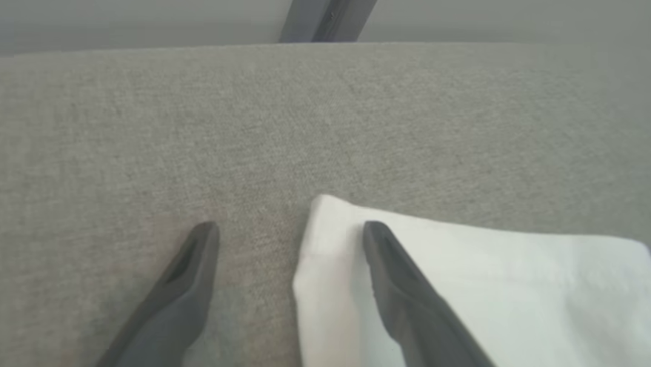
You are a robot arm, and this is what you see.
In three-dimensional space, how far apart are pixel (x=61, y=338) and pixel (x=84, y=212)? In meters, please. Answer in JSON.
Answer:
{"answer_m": 0.030}
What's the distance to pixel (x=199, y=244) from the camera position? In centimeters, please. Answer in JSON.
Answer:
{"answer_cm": 8.5}
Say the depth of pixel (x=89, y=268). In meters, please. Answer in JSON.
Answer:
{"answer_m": 0.081}
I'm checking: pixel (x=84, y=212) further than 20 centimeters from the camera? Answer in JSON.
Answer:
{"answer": false}
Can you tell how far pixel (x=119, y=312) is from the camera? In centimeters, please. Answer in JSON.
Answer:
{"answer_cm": 7.8}
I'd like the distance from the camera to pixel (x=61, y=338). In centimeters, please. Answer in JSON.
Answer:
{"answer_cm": 7.2}
